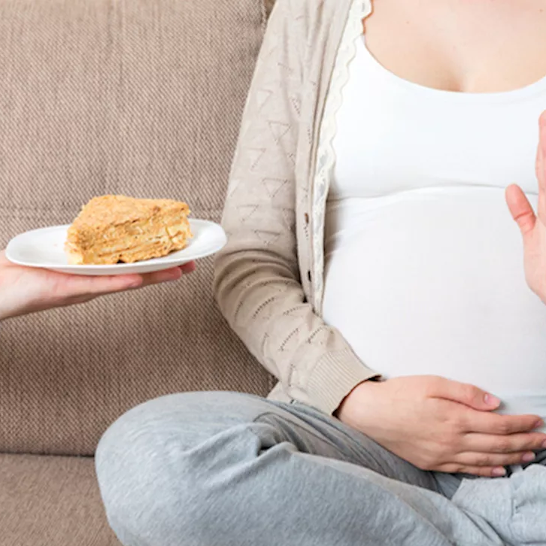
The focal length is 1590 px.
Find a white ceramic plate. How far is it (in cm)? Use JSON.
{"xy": [57, 259], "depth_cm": 129.3}
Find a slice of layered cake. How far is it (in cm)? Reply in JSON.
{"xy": [127, 230], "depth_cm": 130.2}
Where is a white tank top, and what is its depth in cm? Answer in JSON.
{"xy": [455, 243], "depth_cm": 140.7}
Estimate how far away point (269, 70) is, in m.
1.512
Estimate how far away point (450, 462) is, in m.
1.352
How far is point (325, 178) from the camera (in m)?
1.461
